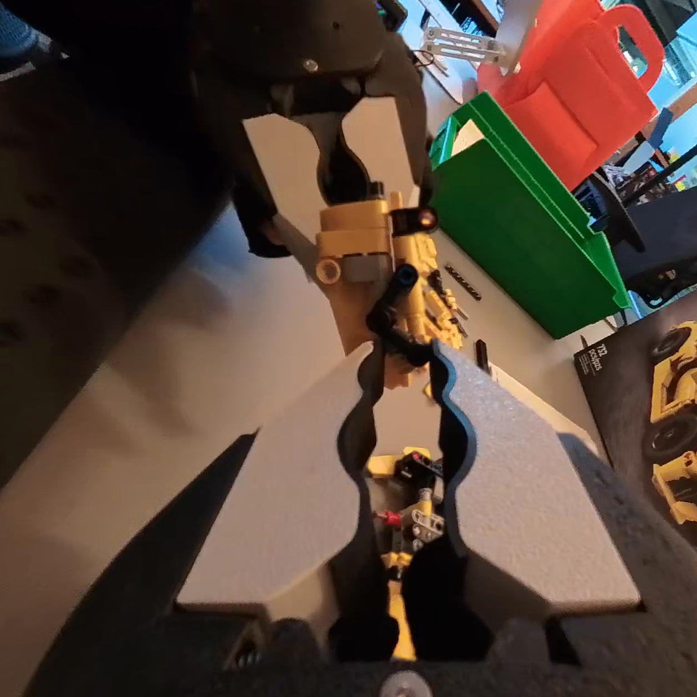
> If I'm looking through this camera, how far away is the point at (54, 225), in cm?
Around 21.1cm
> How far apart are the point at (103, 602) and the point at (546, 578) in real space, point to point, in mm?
Around 64mm
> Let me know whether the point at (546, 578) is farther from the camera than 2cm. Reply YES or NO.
YES
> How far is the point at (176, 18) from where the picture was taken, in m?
Around 0.282m
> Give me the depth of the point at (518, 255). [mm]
Around 525mm
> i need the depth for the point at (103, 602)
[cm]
Around 6.6cm
